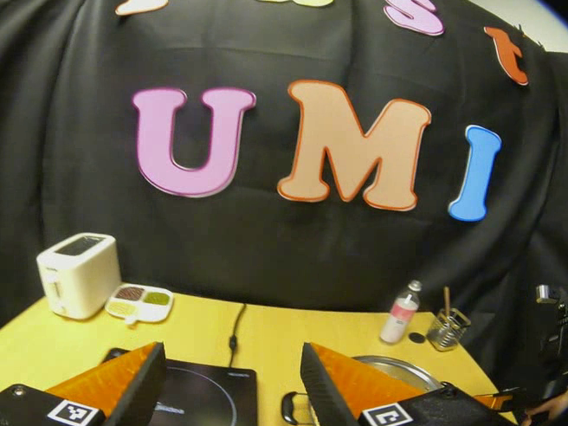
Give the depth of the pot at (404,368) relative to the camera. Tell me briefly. 40.5 cm or so.
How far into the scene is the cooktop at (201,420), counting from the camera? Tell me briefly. Looks like 26.5 cm.
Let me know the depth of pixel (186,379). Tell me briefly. About 34.0 cm from the camera.
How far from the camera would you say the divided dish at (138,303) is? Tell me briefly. Roughly 56.1 cm from the viewpoint.
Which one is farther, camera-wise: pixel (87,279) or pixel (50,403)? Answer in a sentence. Pixel (87,279) sits farther back.
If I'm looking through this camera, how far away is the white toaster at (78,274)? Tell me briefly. Depth: 42.8 cm.
